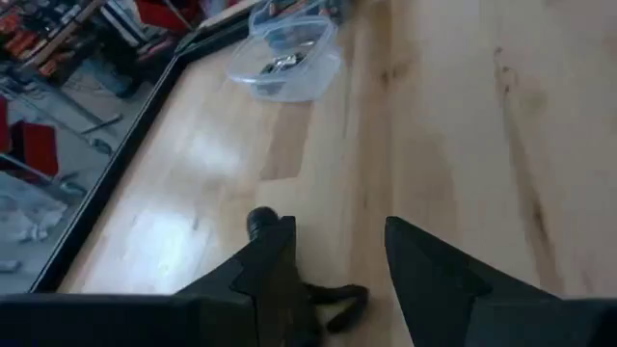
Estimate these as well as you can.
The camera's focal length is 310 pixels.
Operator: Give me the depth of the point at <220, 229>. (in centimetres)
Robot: 29.7 cm.
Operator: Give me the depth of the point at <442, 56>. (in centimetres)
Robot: 29.1 cm.
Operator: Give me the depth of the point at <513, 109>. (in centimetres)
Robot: 22.5 cm.
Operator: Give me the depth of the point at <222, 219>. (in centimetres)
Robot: 30.5 cm.
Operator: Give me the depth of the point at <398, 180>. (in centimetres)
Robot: 23.7 cm.
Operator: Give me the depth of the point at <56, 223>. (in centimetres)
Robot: 247.2 cm.
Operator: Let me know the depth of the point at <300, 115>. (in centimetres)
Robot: 34.3 cm.
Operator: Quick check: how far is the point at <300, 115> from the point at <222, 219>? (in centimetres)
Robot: 13.7 cm.
